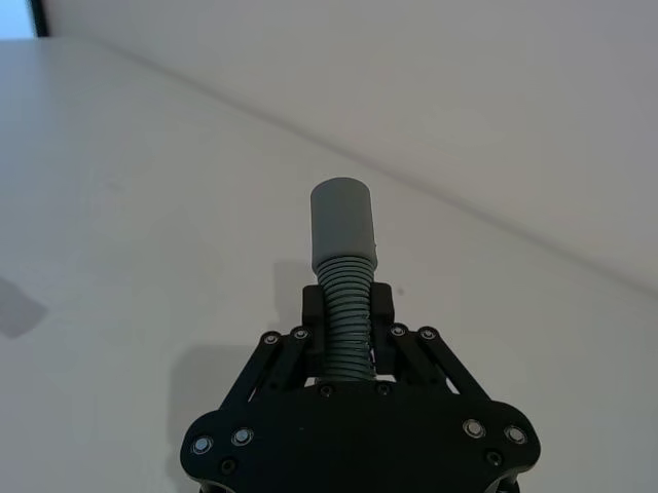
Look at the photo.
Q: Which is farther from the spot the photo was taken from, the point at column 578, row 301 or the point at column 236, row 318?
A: The point at column 578, row 301
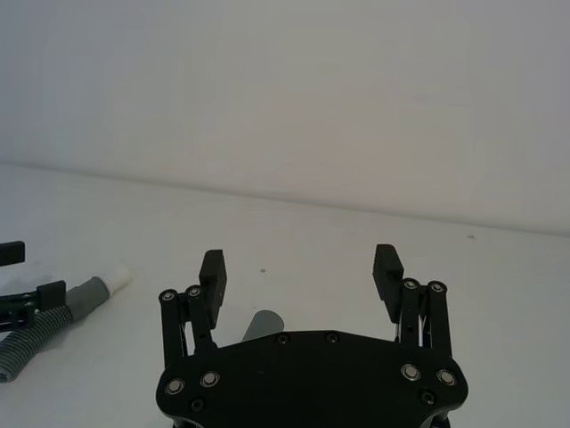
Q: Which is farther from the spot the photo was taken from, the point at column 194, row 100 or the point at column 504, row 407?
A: The point at column 194, row 100
